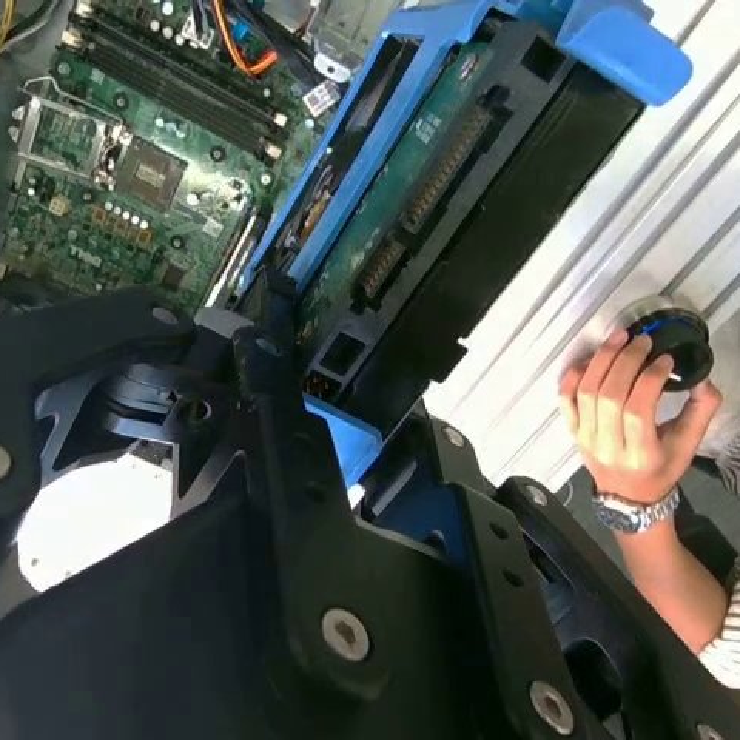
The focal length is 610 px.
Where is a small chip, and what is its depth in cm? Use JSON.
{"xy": [151, 173], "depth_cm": 44.5}
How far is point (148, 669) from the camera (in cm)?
6.0
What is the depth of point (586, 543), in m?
0.112
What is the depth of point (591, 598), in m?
0.102
